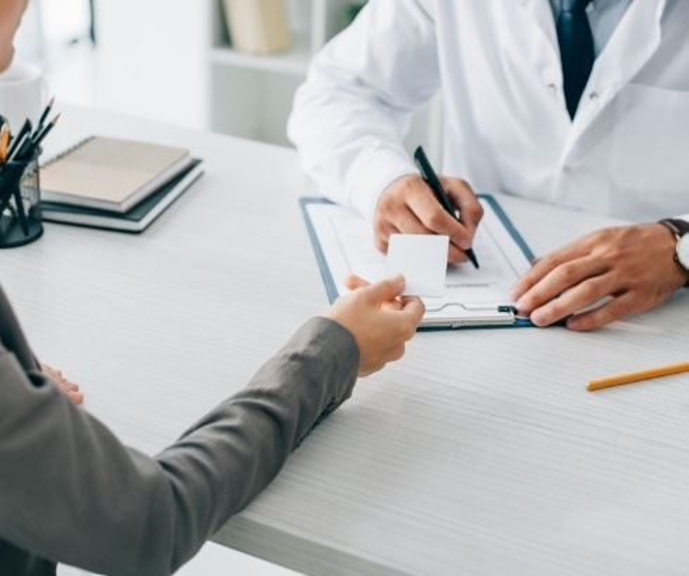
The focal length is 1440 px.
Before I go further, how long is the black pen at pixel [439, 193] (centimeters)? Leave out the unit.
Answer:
15.0
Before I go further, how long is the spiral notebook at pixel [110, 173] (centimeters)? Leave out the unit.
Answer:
17.7
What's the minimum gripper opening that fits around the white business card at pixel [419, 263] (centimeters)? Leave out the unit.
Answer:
7.7
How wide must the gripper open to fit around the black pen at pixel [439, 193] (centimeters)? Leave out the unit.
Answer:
1.1
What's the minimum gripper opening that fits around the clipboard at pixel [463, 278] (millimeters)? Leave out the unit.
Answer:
224
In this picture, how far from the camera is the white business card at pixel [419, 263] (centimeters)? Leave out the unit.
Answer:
148.5
